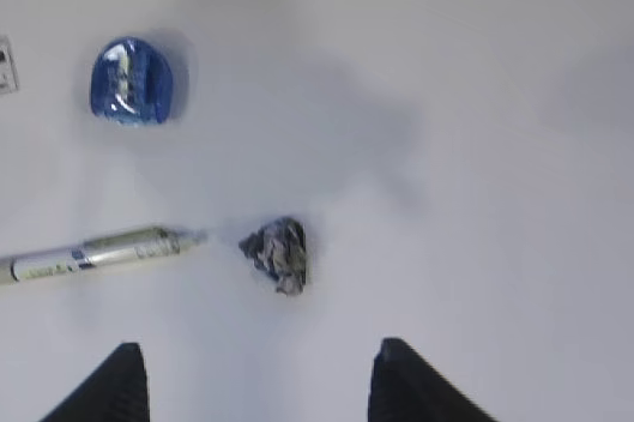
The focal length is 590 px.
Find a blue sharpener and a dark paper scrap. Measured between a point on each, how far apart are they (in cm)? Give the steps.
Blue sharpener: pixel (130, 82), depth ≈ 27.5 cm
Dark paper scrap: pixel (277, 252), depth ≈ 26.4 cm
Gap across the image ≈ 10.5 cm
Depth gap = 27.5 - 26.4 = 1.1 cm
Distance = √(gap across the image² + depth gap²) = √(10.5² + 1.1²) = 10.6 cm
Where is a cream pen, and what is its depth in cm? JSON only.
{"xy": [65, 260], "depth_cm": 29.2}
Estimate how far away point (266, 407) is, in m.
0.291
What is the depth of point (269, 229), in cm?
27.4
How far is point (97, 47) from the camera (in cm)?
29.6
